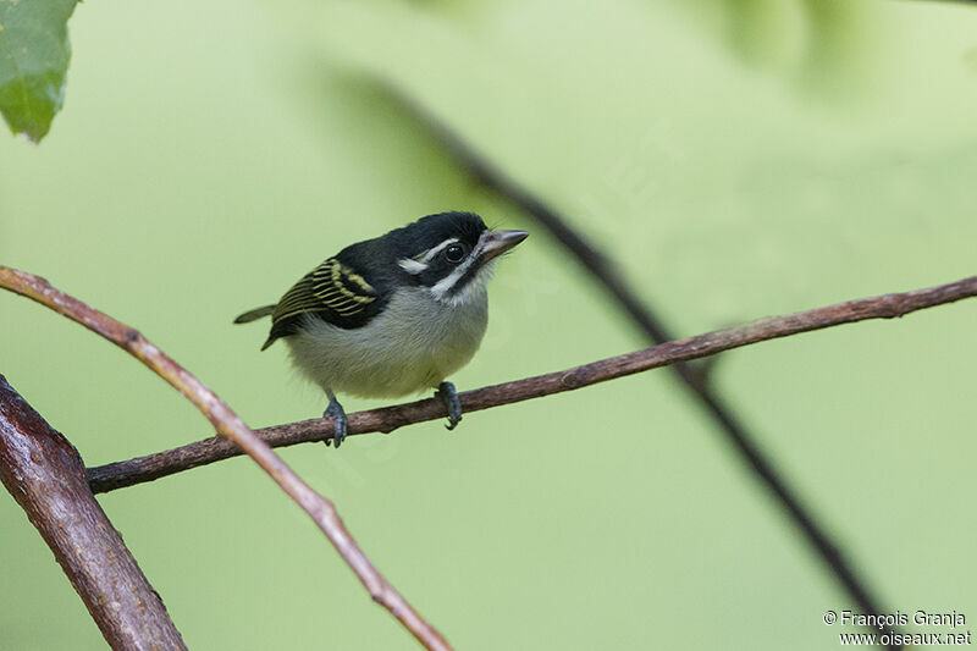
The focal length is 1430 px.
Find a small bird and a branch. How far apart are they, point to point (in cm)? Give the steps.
Small bird: pixel (391, 313), depth ≈ 43.8 cm
Branch: pixel (653, 334), depth ≈ 40.2 cm
Gap in the image plane ≈ 7.7 cm
Depth gap = 43.8 − 40.2 = 3.6 cm
Total distance = √(gap in the image plane² + depth gap²) = √(7.7² + 3.6²) = 8.5 cm
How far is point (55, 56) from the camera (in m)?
0.280
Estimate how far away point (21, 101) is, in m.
0.281
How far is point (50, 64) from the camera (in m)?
0.281
